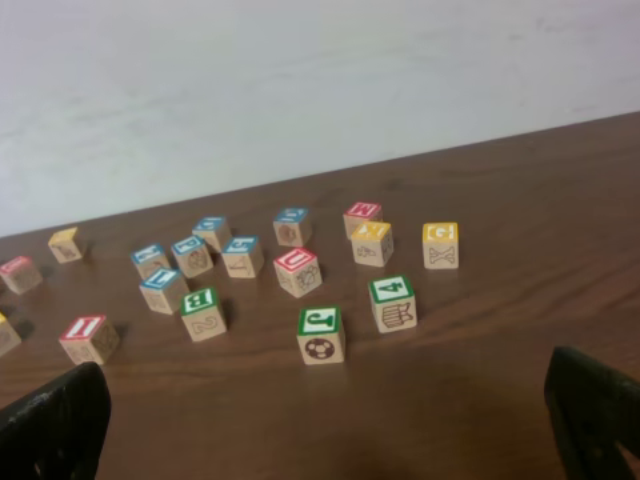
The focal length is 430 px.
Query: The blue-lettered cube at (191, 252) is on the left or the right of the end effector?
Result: Left
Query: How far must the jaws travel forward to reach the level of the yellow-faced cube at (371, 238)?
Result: About 29.0 centimetres
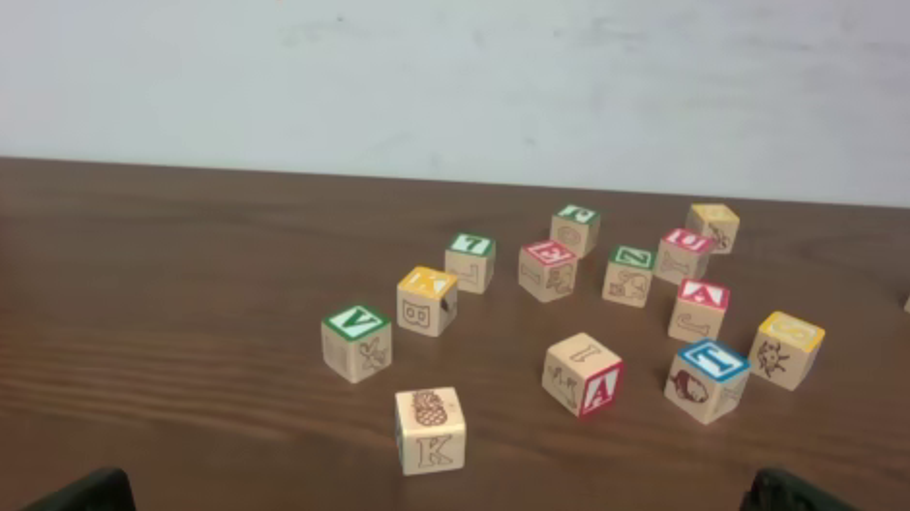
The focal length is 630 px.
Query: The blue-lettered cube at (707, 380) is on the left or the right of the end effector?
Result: Right
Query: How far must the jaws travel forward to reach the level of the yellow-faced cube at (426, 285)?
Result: About 28.6 centimetres
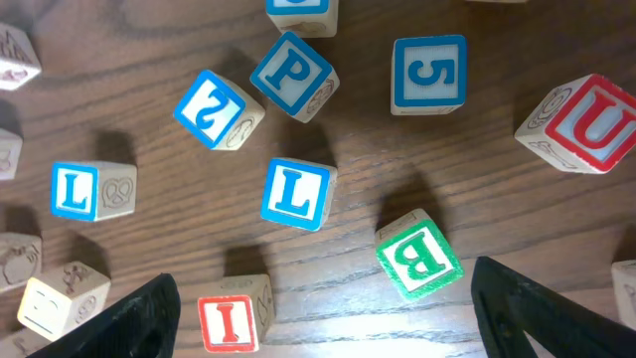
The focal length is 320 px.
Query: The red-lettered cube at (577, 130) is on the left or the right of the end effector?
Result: Right
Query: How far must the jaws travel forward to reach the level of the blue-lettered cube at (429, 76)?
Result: About 7.4 centimetres
